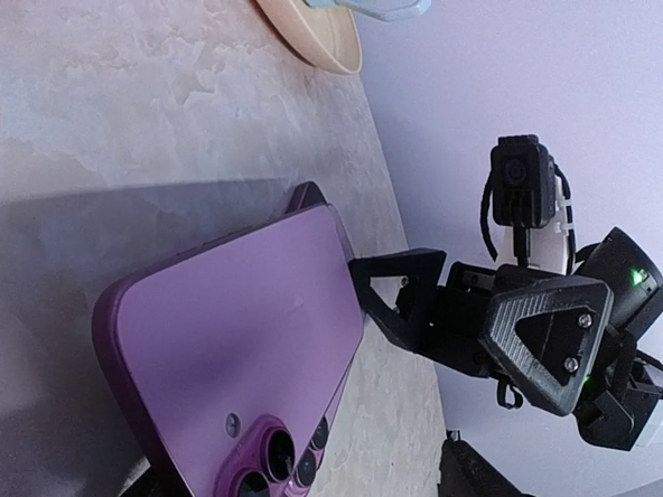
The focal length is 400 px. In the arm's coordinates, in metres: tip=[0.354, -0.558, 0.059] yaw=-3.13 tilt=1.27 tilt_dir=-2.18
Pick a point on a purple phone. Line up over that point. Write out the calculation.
Purple phone: pixel (227, 341)
Spot straight below the gripper: (282, 464)
Gap right in the image ≈ -0.024 m
Gap up in the image ≈ 0.030 m
Image right, in the arm's axes = (cos(yaw), sin(yaw)) = (cos(-3.13), sin(-3.13)) = (-1.000, -0.012)
Image up, in the arm's axes = (-sin(yaw), cos(yaw)) = (0.012, -1.000)
Move = gap right * image right + gap up * image up = -0.024 * (-1.000, -0.012) + 0.030 * (0.012, -1.000) = (0.024, -0.030) m
New position = tip + move = (0.354, -0.558) + (0.024, -0.030) = (0.378, -0.588) m
Length of the move = sqrt(0.024^2 + (-0.030)^2) = 0.038 m
Lined up to begin with (within 0.02 m)? 0.038 >= 0.02, so no
